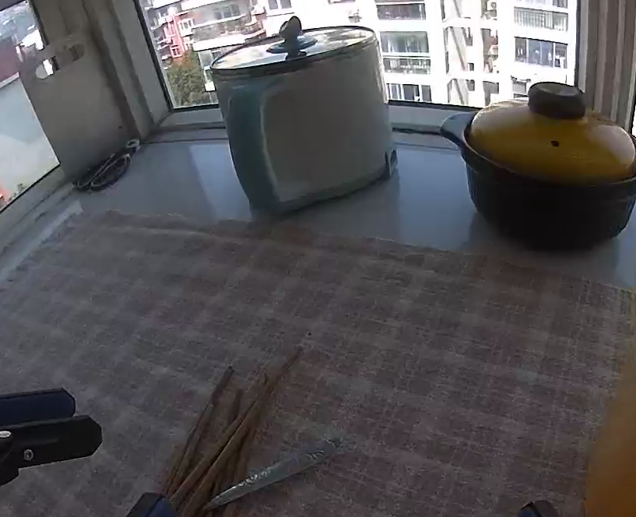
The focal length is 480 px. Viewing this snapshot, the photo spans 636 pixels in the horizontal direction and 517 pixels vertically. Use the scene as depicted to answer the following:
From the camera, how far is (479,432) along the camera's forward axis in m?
0.249

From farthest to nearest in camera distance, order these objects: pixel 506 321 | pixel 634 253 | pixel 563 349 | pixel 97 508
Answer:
pixel 634 253
pixel 506 321
pixel 563 349
pixel 97 508

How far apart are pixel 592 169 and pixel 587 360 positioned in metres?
0.143

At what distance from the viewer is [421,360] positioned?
0.982 ft

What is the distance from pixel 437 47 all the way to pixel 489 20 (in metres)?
0.074

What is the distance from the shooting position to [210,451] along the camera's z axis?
0.268 m

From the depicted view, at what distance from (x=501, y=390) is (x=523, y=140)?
19.2 centimetres

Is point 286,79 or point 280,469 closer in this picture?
point 280,469

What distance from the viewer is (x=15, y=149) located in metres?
0.646

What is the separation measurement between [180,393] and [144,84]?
1.996ft

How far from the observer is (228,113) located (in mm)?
398

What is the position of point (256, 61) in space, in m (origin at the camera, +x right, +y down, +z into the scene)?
(-0.060, -0.195, 0.438)

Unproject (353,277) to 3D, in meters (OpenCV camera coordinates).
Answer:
(0.028, 0.015, 0.377)

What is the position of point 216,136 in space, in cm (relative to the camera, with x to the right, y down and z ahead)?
(-15.3, -19.0, 70.8)

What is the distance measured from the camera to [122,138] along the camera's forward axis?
0.764 metres

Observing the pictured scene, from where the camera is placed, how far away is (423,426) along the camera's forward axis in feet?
0.852

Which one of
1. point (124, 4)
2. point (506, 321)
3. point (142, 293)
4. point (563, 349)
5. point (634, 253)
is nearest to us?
point (563, 349)

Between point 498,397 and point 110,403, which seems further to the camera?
point 110,403

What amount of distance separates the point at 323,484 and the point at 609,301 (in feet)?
0.804

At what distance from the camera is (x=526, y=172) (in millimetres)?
331

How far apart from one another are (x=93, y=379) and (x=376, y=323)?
0.227m

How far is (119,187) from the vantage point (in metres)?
0.646

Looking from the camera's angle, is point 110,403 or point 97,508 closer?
point 97,508
